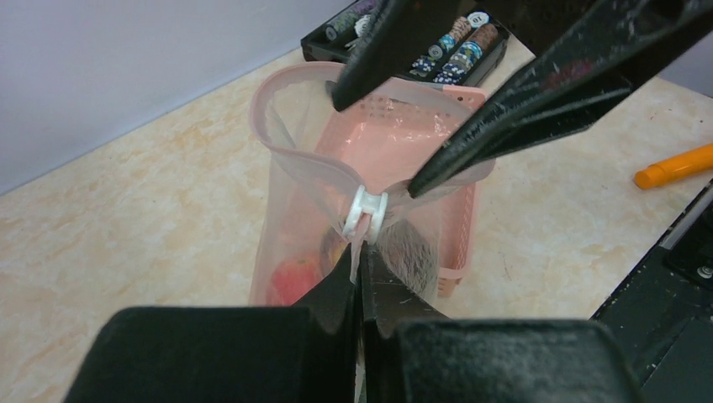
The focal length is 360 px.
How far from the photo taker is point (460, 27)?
64.6cm

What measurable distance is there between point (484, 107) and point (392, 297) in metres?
0.060

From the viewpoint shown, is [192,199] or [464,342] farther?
[192,199]

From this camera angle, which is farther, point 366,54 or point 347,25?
point 347,25

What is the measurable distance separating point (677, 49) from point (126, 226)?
0.608m

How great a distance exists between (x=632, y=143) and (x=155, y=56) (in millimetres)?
786

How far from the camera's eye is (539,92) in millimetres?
97

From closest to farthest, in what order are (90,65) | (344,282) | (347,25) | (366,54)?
1. (344,282)
2. (366,54)
3. (90,65)
4. (347,25)

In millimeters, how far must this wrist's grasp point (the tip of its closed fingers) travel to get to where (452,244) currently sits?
292

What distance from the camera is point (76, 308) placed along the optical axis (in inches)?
17.73

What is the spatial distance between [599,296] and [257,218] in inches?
17.09

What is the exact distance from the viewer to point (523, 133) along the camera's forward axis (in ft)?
0.424

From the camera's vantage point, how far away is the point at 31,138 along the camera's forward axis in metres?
0.587

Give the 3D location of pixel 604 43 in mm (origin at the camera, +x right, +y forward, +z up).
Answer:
(59, 87, 39)

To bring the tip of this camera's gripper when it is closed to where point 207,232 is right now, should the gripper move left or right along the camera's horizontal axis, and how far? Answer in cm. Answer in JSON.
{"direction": "left", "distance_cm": 21.6}

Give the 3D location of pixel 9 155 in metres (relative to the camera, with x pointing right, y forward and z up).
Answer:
(-0.571, 0.582, 0.075)

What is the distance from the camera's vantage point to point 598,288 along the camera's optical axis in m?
0.408

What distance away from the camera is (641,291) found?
0.400 m

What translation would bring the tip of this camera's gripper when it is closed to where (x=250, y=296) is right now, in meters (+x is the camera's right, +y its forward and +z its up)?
(-0.129, 0.272, -0.091)

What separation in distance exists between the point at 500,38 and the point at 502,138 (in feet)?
1.974

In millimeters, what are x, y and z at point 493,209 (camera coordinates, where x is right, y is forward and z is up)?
(175, 485, -10)

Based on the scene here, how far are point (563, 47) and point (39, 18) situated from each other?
69.2cm

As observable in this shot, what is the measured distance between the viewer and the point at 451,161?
0.373 ft

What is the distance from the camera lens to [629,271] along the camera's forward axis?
0.417m

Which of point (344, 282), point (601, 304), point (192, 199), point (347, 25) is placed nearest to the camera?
point (344, 282)

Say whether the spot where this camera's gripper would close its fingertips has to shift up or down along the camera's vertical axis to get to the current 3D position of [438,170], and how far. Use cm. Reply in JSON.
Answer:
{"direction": "up", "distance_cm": 2.9}

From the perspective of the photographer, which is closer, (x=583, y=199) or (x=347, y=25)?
(x=583, y=199)
